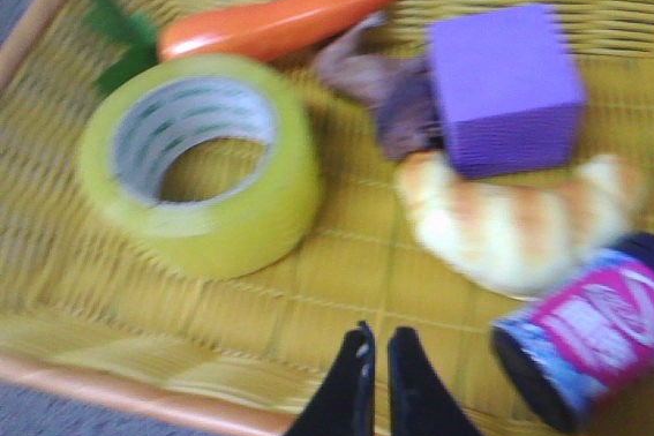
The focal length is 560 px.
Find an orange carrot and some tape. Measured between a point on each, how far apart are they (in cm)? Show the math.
Orange carrot: pixel (257, 31), depth ≈ 33.0 cm
Tape: pixel (188, 102), depth ≈ 30.8 cm
Gap across the image ≈ 5.6 cm
Depth gap = 33.0 - 30.8 = 2.2 cm
Distance = √(gap across the image² + depth gap²) = √(5.6² + 2.2²) = 6.0 cm
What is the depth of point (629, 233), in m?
0.246
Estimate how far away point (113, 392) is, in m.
0.200
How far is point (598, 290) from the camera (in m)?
0.221
